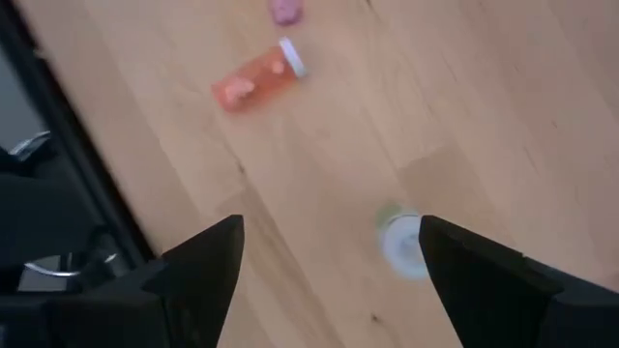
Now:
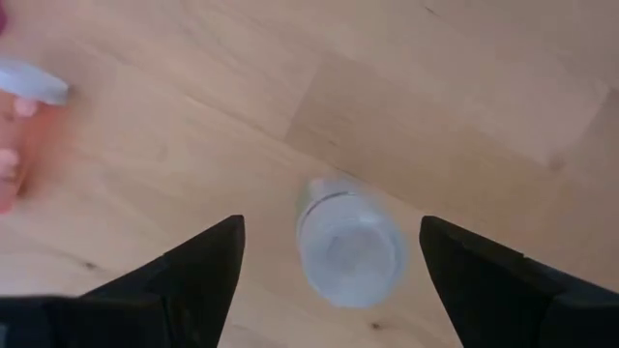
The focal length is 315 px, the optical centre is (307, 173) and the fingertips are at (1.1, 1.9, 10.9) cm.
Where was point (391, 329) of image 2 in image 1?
[382, 324]
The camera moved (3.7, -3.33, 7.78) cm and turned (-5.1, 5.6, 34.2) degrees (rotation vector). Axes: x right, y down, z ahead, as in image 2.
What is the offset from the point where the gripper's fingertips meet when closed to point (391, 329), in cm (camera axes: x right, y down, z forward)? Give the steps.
Match in image 1: (382, 324)
Lens distortion: small
Without the rotation = (382, 324) rotated by (5.1, -5.6, -34.2) degrees = (409, 234)
Shift in y = 234 − 329 = -95 px
Pixels from centre = 234 − 173 = 61 px
Depth = (focal length × move down − pixels from centre × move ahead) ÷ shift = (315 × (-3.33) − 61 × 7.78) ÷ (-95) = (-1048.95 − 474.58) ÷ (-95) = -1523.53 ÷ (-95) = 16.0 cm
Right of the camera = (x − centre x) × depth ÷ focal length = (391 − 307) × 16.0 ÷ 315 = 4.3 cm
Down from the camera = (y − centre y) × depth ÷ focal length = (329 − 173) × 16.0 ÷ 315 = 7.9 cm
Offset = (right, down, depth) − fingertips = (4.3, 7.9, 16.0) − (1.1, 1.9, 10.9) = (3.2, 6.0, 5.1) cm
Between the fingers? no
